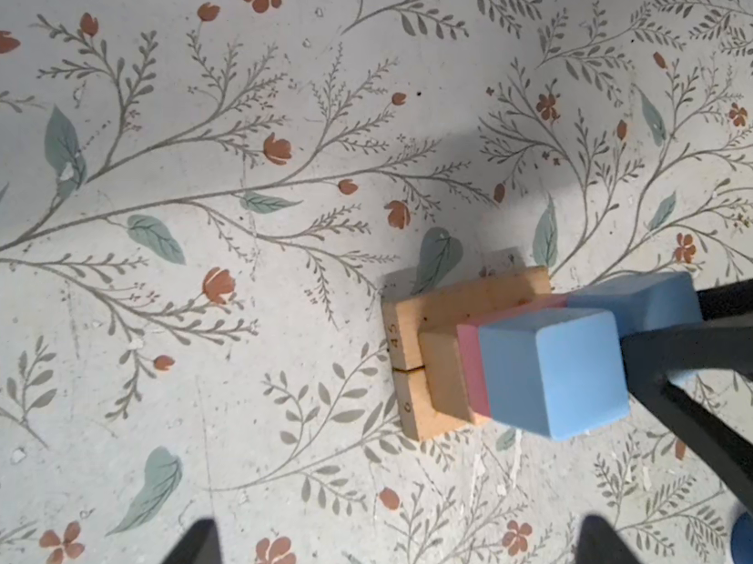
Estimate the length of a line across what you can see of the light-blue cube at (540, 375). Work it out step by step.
Real size ≈ 4.1 cm
Endpoints: (486, 384), (623, 363)
Size in the image = √((623 − 486)² + (384 − 363)²) = 139 px
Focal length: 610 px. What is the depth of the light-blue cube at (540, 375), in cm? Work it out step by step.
Distance = focal length × real size / size in the image = 610 × 4.1 / 139 = 18.0 cm
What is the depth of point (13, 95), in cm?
20.5
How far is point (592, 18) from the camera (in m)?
0.321
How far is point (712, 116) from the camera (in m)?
0.349
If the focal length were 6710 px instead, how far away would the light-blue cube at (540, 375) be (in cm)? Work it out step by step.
Distance = focal length × real size / size in the image = 6710 × 4.1 / 139 = 197.9 cm
